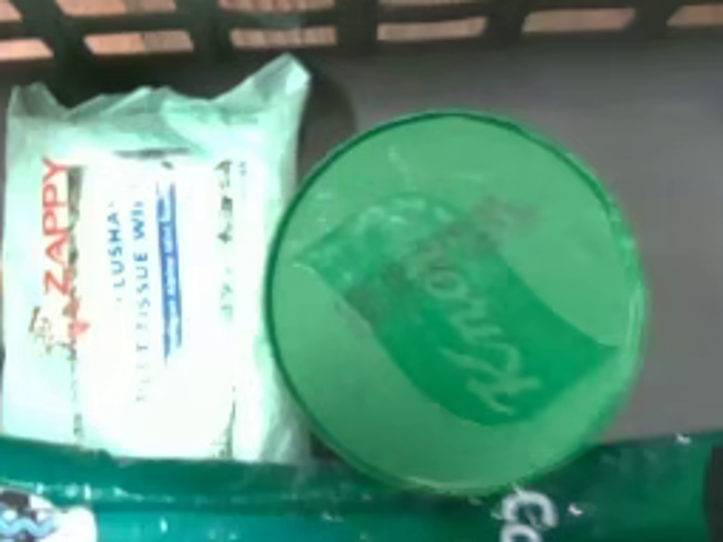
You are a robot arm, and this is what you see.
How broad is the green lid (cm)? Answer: About 6.3 centimetres.
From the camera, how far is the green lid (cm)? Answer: The depth is 15.6 centimetres.
